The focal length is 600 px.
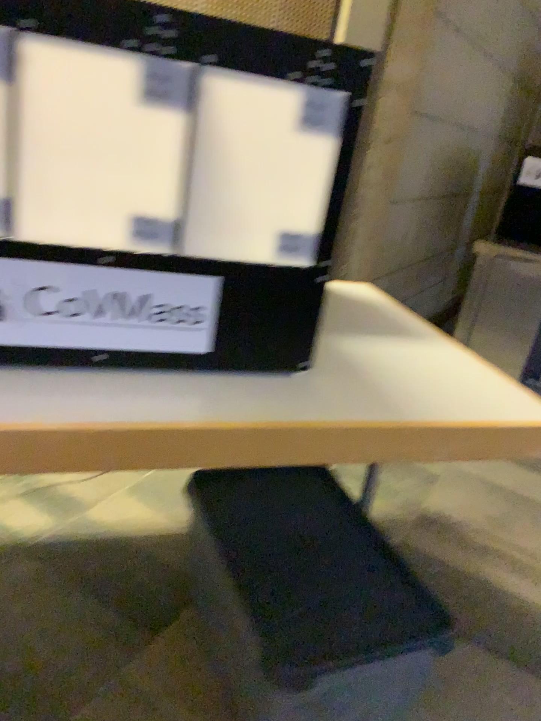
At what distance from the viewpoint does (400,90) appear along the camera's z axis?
6.88ft

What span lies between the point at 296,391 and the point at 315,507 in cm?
50

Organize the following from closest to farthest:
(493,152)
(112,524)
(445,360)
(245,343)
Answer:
1. (245,343)
2. (445,360)
3. (112,524)
4. (493,152)

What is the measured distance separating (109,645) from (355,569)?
0.59 meters

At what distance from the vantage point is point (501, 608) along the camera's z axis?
1.66m

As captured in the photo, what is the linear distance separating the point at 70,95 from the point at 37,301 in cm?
29

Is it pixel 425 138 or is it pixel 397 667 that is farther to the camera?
pixel 425 138

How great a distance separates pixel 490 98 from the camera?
393 cm

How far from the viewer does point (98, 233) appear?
2.82ft

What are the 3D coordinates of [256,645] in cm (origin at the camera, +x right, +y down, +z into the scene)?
(-2, 50, 102)

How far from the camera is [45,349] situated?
0.92 meters

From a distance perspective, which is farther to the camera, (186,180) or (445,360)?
(445,360)

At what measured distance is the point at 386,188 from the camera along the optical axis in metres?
2.35

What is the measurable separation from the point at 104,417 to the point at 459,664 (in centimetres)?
116

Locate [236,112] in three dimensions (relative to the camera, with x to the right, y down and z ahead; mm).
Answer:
(-47, -341, 847)

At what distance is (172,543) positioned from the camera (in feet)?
5.52

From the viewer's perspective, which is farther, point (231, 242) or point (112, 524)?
point (112, 524)

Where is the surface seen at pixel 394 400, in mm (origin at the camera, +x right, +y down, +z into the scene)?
(216, 82, 1032)

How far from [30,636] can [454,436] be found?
103 centimetres

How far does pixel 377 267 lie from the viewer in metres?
2.65

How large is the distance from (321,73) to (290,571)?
2.96ft

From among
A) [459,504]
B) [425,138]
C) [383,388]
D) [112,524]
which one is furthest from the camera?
[425,138]

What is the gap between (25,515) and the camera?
1677 mm
